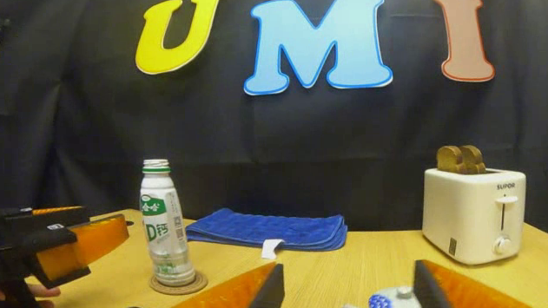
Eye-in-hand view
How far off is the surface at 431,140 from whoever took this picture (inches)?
22
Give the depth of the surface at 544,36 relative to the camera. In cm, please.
40
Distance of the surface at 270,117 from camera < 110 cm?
yes
